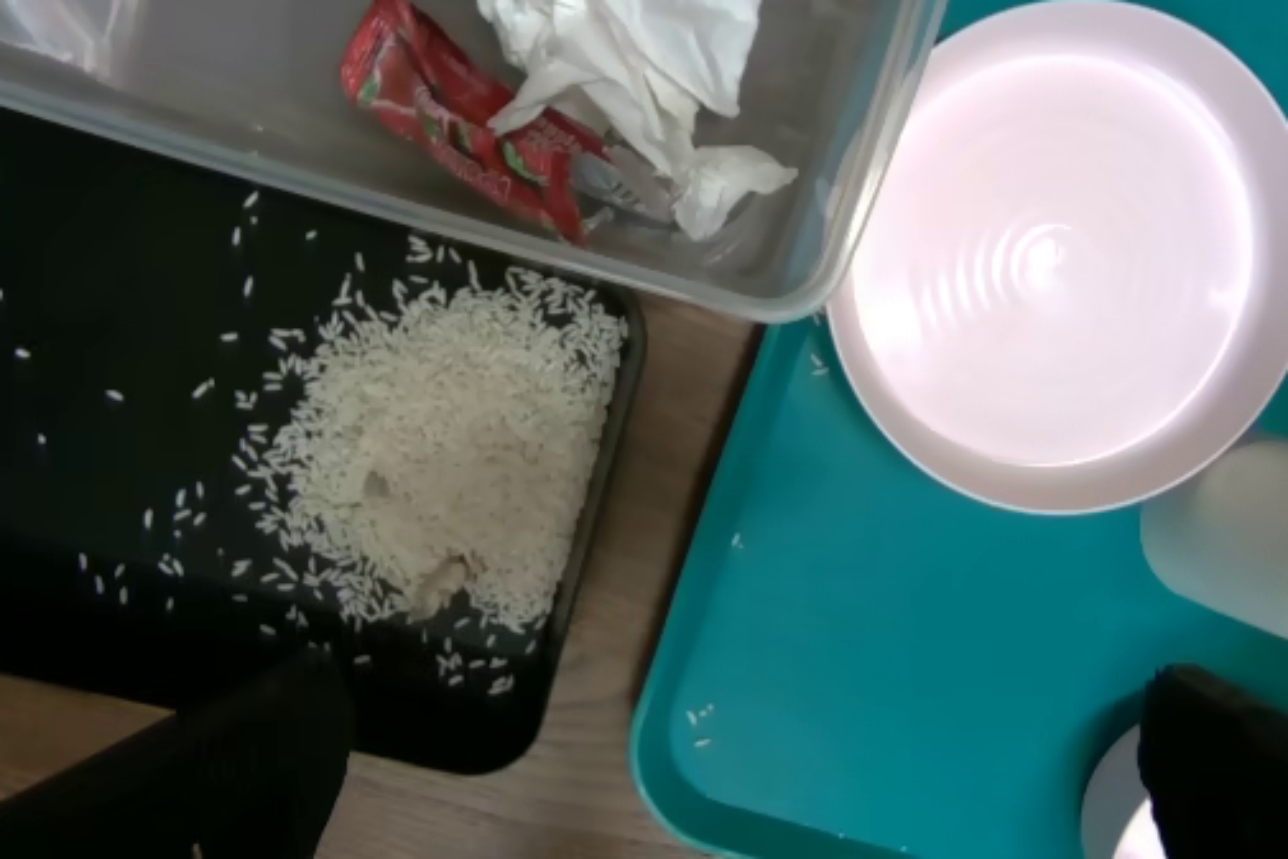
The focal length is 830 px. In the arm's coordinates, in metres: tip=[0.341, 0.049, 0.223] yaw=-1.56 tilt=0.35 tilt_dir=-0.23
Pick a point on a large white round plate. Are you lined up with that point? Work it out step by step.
Large white round plate: pixel (1072, 299)
Where the gripper would land: (697, 422)
Gap right in the picture ~ 0.146 m
Gap up in the picture ~ 0.048 m
Picture right, in the arm's axes = (cos(yaw), sin(yaw)) = (cos(-1.56), sin(-1.56)) = (0.011, -1.000)
Picture up, in the arm's axes = (-sin(yaw), cos(yaw)) = (1.000, 0.011)
Move = gap right * picture right + gap up * picture up = 0.146 * (0.011, -1.000) + 0.048 * (1.000, 0.011) = (0.050, -0.145) m
New position = tip + move = (0.341, 0.049) + (0.050, -0.145) = (0.391, -0.096) m
Distance to move = sqrt(0.050**2 + (-0.145)**2) = 0.153 m
Lined up (within 0.02 m)? 0.153 >= 0.02, so no
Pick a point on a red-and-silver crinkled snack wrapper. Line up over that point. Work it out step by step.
Red-and-silver crinkled snack wrapper: pixel (409, 80)
Where the gripper would land: (697, 422)
Gap right in the picture ~ -0.090 m
Gap up in the picture ~ 0.113 m
Picture right, in the arm's axes = (cos(yaw), sin(yaw)) = (cos(-1.56), sin(-1.56)) = (0.011, -1.000)
Picture up, in the arm's axes = (-sin(yaw), cos(yaw)) = (1.000, 0.011)
Move = gap right * picture right + gap up * picture up = -0.090 * (0.011, -1.000) + 0.113 * (1.000, 0.011) = (0.112, 0.091) m
New position = tip + move = (0.341, 0.049) + (0.112, 0.091) = (0.453, 0.140) m
Distance to move = sqrt(0.112**2 + 0.091**2) = 0.144 m
Lined up already (within 0.02 m)? 0.144 >= 0.02, so no
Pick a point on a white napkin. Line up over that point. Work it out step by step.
White napkin: pixel (626, 16)
Where the gripper would land: (697, 422)
Gap right in the picture ~ -0.023 m
Gap up in the picture ~ 0.131 m
Picture right, in the arm's axes = (cos(yaw), sin(yaw)) = (cos(-1.56), sin(-1.56)) = (0.011, -1.000)
Picture up, in the arm's axes = (-sin(yaw), cos(yaw)) = (1.000, 0.011)
Move = gap right * picture right + gap up * picture up = -0.023 * (0.011, -1.000) + 0.131 * (1.000, 0.011) = (0.131, 0.024) m
New position = tip + move = (0.341, 0.049) + (0.131, 0.024) = (0.472, 0.073) m
Distance to move = sqrt(0.131**2 + 0.024**2) = 0.133 m
Lined up already (within 0.02 m)? 0.133 >= 0.02, so no
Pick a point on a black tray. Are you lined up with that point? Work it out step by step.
Black tray: pixel (80, 223)
Where the gripper would land: (697, 422)
Gap right in the picture ~ -0.220 m
Gap up in the picture ~ 0.072 m
Picture right, in the arm's axes = (cos(yaw), sin(yaw)) = (cos(-1.56), sin(-1.56)) = (0.011, -1.000)
Picture up, in the arm's axes = (-sin(yaw), cos(yaw)) = (1.000, 0.011)
Move = gap right * picture right + gap up * picture up = -0.220 * (0.011, -1.000) + 0.072 * (1.000, 0.011) = (0.070, 0.221) m
New position = tip + move = (0.341, 0.049) + (0.070, 0.221) = (0.411, 0.270) m
Distance to move = sqrt(0.070**2 + 0.221**2) = 0.232 m
Lined up (within 0.02 m)? 0.232 >= 0.02, so no
